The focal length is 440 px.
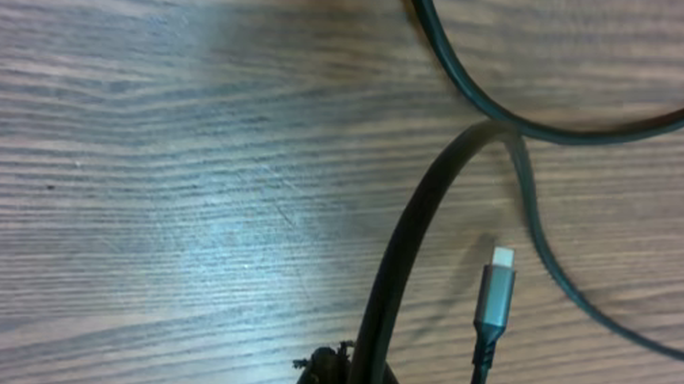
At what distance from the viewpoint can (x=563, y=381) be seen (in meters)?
0.229

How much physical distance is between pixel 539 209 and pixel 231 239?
11.5 cm

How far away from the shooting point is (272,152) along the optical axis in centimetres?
14.2

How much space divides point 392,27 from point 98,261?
12.6 cm

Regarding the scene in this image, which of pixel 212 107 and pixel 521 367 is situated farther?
pixel 521 367

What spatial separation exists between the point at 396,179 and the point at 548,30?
0.065m

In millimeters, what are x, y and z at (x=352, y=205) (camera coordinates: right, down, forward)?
(4, 5, 155)

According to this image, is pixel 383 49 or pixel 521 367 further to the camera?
pixel 521 367

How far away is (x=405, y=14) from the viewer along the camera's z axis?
0.124 meters

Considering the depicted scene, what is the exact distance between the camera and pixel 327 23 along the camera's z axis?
0.123 meters

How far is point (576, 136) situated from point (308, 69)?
93 mm

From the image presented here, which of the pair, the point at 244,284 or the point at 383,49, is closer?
the point at 383,49

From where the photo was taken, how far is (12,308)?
0.163 m

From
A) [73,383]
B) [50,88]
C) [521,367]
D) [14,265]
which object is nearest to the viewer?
[50,88]

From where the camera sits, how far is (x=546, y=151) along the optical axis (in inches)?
5.98

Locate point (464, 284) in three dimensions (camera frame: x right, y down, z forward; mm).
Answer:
(52, 39, 182)

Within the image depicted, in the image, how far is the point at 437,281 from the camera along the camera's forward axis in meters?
0.179

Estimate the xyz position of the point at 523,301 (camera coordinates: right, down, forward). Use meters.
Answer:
(0.081, 0.049, 0.191)

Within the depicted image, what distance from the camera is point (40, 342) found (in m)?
0.173

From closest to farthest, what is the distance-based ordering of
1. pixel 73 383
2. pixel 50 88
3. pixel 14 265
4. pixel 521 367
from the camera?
pixel 50 88
pixel 14 265
pixel 73 383
pixel 521 367

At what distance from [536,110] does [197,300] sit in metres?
0.141

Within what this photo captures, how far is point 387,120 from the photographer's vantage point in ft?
0.458

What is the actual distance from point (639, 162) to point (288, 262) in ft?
0.445
